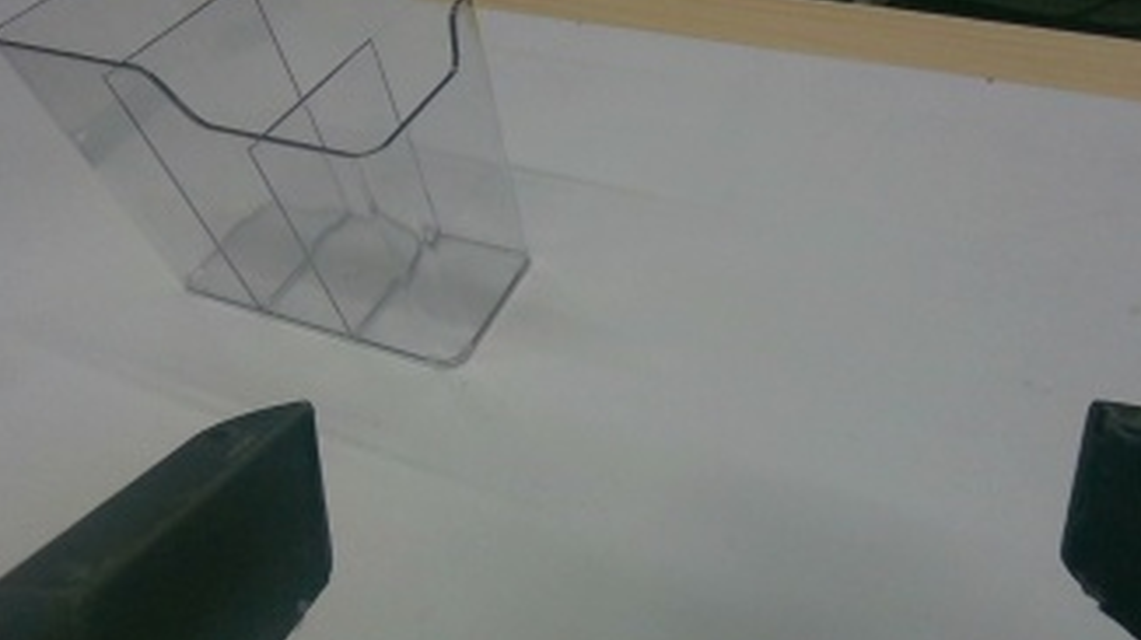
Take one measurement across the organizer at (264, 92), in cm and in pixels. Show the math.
Physical span ≈ 13.5 cm
Opposite edges: (61, 128), (509, 180)
Apparent span = √((509 − 61)² + (180 − 128)²) = 451 px
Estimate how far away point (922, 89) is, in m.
0.328
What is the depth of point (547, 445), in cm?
23.3
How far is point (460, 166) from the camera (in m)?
0.229
